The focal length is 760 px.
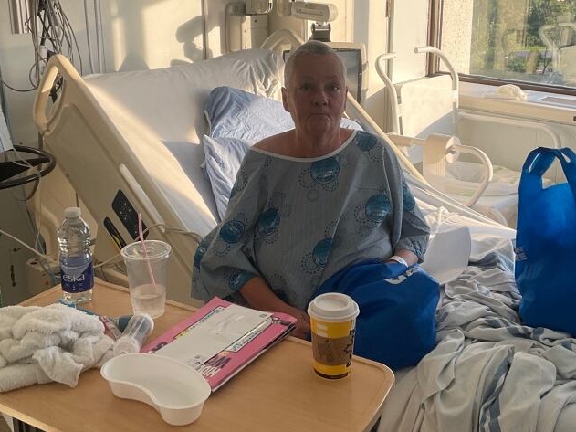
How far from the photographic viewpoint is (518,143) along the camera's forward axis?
12.5 feet

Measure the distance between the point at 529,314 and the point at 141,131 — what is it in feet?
4.17

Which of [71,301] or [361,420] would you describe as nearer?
[361,420]

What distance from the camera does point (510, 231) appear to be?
2.56 m

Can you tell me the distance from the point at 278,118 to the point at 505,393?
4.74 ft

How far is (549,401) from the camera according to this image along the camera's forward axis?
1451 millimetres

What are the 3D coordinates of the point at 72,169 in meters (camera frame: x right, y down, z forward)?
(-0.62, -0.13, 2.21)

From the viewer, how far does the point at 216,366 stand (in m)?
1.24

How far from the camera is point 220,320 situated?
1394 millimetres

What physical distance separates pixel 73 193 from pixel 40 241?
0.66 feet

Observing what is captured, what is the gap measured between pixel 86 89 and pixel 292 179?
26.5 inches

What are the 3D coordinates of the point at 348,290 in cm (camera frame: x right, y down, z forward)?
(14, 17, 175)

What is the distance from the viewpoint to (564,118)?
3.54m

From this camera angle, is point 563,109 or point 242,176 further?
point 563,109

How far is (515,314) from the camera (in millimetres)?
1807

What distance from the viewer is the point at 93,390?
1.21 metres

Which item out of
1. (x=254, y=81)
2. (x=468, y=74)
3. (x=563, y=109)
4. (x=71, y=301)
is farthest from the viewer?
(x=468, y=74)

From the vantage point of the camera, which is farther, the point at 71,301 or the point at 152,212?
the point at 152,212

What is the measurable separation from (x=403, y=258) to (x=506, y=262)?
0.43m

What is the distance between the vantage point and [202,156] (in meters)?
2.45

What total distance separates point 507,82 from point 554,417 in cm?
292

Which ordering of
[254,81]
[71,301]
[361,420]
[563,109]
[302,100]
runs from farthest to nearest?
[563,109] > [254,81] > [302,100] > [71,301] > [361,420]

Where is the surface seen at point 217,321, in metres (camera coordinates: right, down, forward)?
(-0.13, 0.19, 1.39)
